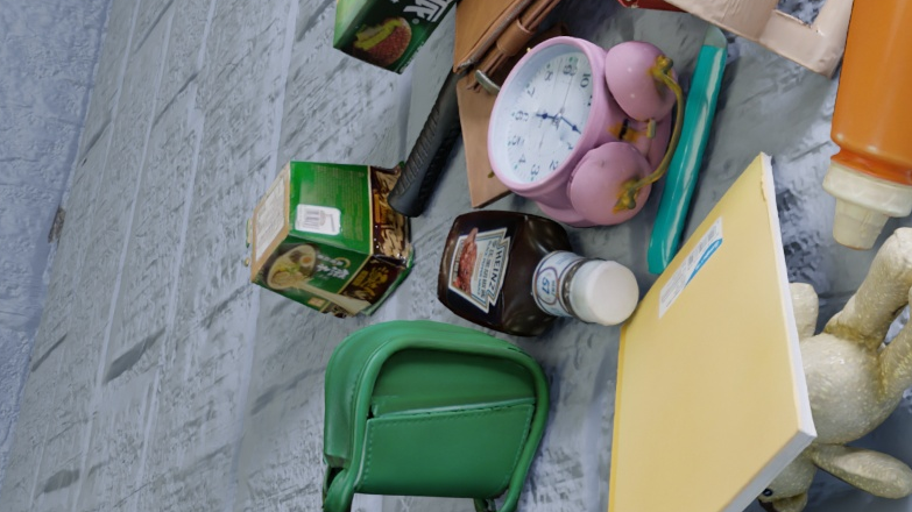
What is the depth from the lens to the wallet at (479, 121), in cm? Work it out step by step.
Edge pixels: (540, 33), (480, 208)
Physical span across the line of sight ≈ 13.2 cm
Span in the image = √((540 − 480)² + (208 − 33)²) = 185 px
Focal length ≈ 1070 px
Distance = focal length × physical span ÷ span in the image = 1070 × 13.2 ÷ 185 = 76.3 cm
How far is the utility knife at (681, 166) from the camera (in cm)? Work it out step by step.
Edge pixels: (719, 29), (656, 274)
Physical span across the line of sight ≈ 14.7 cm
Span in the image = √((719 − 656)² + (274 − 29)²) = 253 px
Distance = focal length × physical span ÷ span in the image = 1070 × 14.7 ÷ 253 = 62.2 cm
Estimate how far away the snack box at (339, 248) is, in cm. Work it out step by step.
Edge pixels: (246, 238), (411, 238)
Physical span across the line of sight ≈ 14.2 cm
Span in the image = 411 − 246 = 165 px
Distance = focal length × physical span ÷ span in the image = 1070 × 14.2 ÷ 165 = 92.1 cm
